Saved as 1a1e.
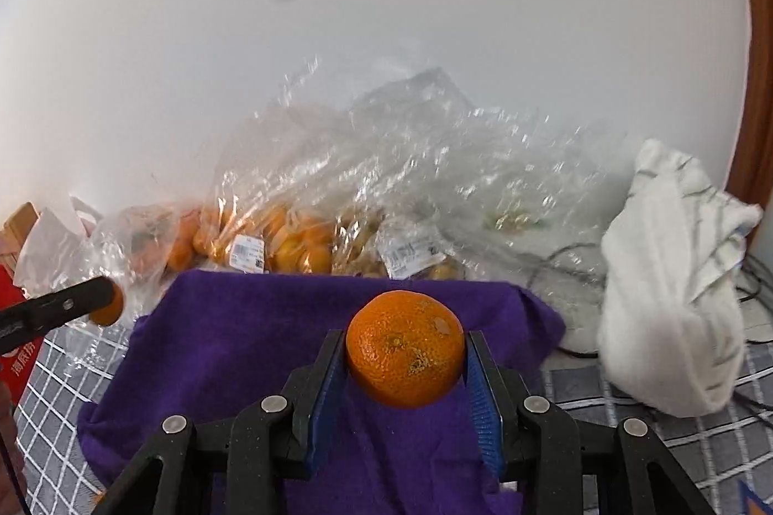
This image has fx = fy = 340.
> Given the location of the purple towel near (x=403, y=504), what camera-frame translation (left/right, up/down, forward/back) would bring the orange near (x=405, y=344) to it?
0.1 cm to the left, 12.1 cm down, 6.2 cm forward
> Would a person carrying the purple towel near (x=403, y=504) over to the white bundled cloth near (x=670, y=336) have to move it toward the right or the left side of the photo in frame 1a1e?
right
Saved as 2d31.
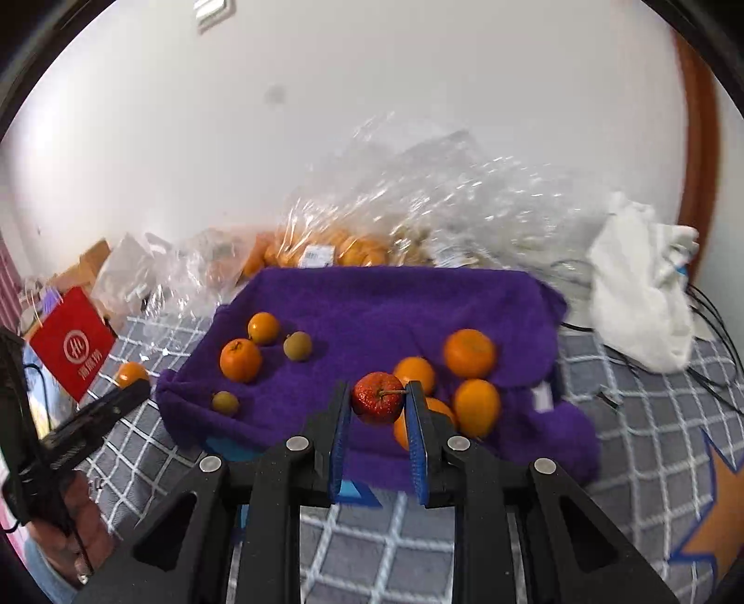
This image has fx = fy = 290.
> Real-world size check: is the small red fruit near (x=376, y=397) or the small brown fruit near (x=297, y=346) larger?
the small brown fruit
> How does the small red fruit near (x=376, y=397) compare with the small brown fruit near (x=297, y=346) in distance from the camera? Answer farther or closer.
closer
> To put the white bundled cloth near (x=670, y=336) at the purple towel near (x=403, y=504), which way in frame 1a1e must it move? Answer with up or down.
down
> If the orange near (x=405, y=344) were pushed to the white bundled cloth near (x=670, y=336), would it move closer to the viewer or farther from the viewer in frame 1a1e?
farther
